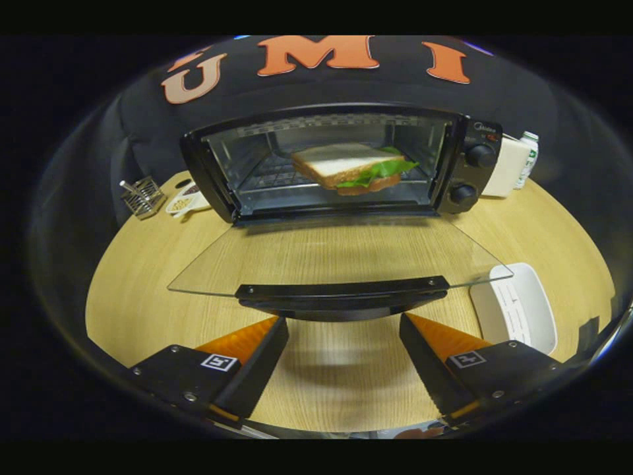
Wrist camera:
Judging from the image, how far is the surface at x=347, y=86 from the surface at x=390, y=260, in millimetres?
Around 615 millimetres.
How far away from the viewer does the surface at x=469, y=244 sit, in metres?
Around 0.249 metres.
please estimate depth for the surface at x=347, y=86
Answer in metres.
Around 0.500 metres.
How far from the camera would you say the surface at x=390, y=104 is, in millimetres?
Around 165 millimetres.
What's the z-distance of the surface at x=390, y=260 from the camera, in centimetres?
Around 25.6 centimetres.
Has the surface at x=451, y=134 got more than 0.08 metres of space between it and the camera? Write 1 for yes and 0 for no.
1
